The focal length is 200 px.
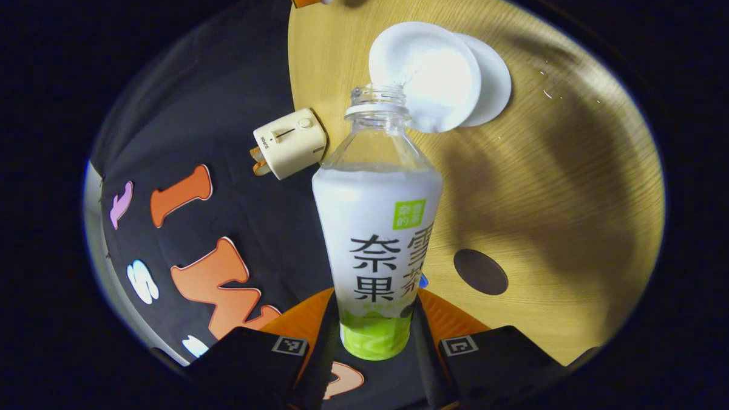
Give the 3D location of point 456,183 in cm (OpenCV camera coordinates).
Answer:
(8.0, -2.2, 15.6)

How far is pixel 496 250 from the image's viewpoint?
145 millimetres

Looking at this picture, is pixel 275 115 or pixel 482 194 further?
pixel 275 115

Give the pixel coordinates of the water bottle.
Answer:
(377, 230)

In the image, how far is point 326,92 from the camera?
262 mm

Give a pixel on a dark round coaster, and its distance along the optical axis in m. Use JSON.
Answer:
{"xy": [479, 271], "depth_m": 0.180}

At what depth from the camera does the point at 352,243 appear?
7.7 centimetres

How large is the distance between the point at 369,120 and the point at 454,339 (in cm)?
12.2

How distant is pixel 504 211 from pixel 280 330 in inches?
6.85

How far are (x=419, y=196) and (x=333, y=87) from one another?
0.849ft

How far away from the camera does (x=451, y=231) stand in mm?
196

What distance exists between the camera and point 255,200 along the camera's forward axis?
1.803 feet

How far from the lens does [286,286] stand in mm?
465

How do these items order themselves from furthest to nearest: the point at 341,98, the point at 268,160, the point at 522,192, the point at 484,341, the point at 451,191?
the point at 268,160 → the point at 341,98 → the point at 451,191 → the point at 522,192 → the point at 484,341

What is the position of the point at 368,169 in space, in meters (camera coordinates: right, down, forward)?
(0.002, -0.015, 0.072)

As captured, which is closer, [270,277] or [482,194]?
[482,194]

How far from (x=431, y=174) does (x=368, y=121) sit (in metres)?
0.04

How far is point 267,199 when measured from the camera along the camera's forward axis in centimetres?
55.7

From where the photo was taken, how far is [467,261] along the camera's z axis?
0.640 ft
